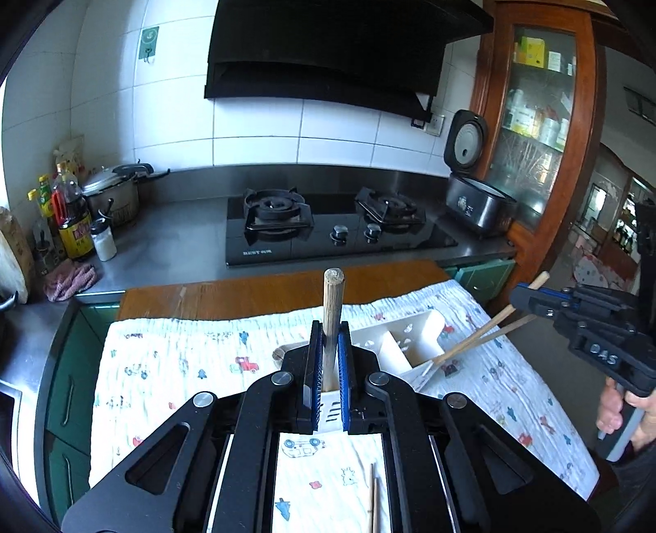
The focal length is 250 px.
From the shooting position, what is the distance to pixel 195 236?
2.101ft

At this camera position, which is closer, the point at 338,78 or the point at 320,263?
the point at 320,263

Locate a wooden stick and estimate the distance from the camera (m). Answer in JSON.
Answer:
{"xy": [333, 312], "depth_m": 0.106}

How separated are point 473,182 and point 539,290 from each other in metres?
0.975

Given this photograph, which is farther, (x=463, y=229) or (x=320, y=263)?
(x=463, y=229)

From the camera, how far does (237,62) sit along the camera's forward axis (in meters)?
0.576

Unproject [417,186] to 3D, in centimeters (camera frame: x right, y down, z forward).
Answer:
(42.8, -38.8, 115.7)

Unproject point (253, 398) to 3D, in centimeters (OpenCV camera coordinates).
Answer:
(-2.4, 4.1, 6.8)

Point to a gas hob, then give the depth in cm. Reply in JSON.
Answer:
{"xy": [336, 226], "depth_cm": 72.2}

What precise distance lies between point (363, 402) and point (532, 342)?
5.811ft

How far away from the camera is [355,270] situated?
0.592 meters

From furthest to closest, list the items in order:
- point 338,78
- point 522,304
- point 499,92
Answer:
point 499,92 > point 338,78 > point 522,304

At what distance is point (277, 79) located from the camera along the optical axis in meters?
0.668

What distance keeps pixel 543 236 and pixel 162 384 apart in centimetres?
128.0

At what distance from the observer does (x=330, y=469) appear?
235 mm

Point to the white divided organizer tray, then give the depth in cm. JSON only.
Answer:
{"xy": [414, 332], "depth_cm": 30.0}

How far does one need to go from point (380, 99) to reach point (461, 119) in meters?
0.360

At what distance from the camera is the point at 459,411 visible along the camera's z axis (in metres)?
0.060

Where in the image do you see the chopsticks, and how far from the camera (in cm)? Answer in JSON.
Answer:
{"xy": [476, 338], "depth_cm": 24.4}

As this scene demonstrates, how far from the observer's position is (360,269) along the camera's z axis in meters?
0.598

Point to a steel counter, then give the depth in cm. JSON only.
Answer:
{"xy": [172, 242], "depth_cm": 60.3}

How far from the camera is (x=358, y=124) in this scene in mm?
914

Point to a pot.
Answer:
[115, 193]
